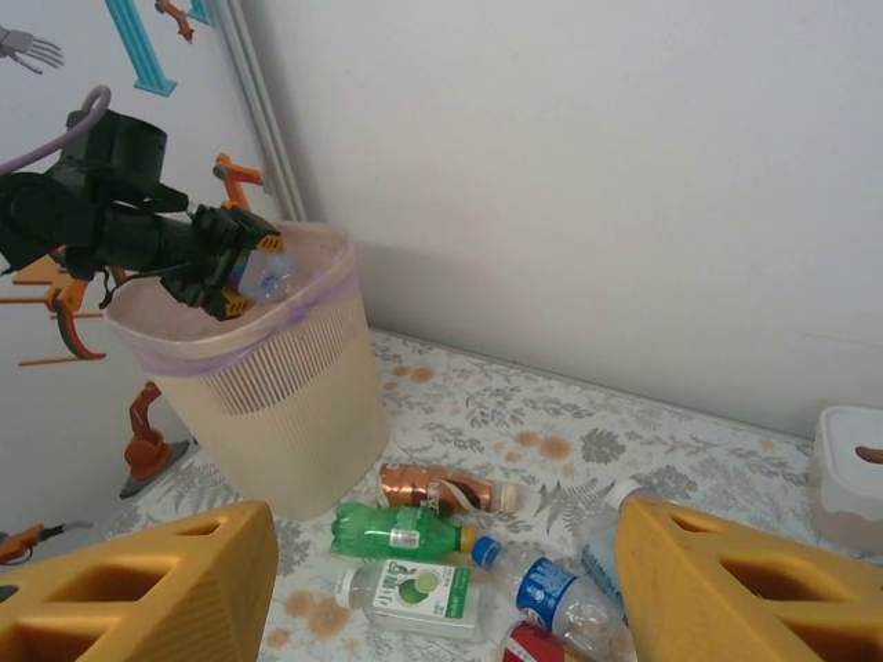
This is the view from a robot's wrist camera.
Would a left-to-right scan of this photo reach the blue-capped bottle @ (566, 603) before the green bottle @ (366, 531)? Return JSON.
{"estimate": "no"}
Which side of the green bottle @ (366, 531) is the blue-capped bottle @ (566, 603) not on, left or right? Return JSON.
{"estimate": "left"}
